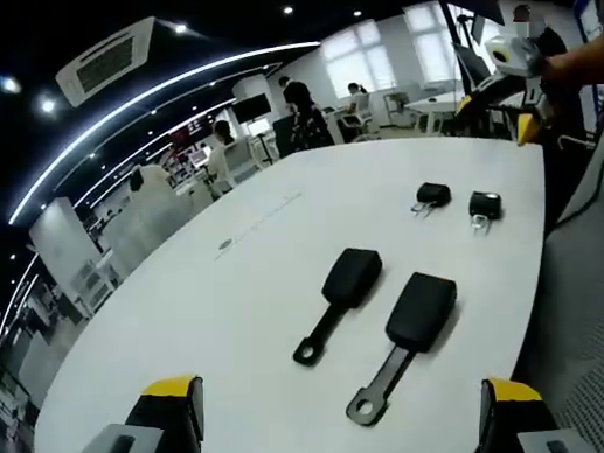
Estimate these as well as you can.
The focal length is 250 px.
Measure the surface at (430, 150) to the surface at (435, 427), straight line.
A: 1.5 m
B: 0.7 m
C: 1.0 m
B: 0.7 m
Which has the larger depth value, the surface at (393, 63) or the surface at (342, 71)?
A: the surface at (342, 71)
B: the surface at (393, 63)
A: the surface at (342, 71)
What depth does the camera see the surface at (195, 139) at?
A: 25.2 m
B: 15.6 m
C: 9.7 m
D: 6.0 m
D: 6.0 m
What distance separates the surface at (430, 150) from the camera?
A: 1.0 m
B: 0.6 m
B: 0.6 m
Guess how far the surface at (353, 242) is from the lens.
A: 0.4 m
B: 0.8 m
A: 0.4 m
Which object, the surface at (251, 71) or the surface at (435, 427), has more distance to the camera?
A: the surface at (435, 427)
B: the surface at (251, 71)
B: the surface at (251, 71)
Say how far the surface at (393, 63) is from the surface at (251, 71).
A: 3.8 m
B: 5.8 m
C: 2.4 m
A: 3.8 m
